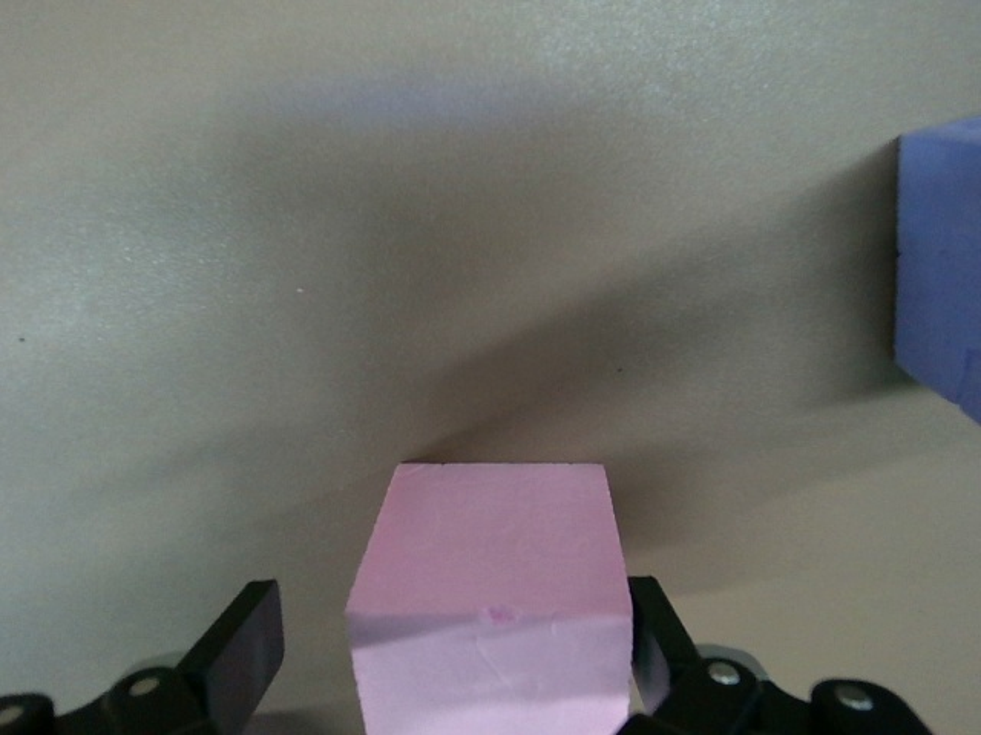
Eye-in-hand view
In the left-right direction, the pink block at pixel <491, 591> is displaced from the claw by 1 centimeter to the right.
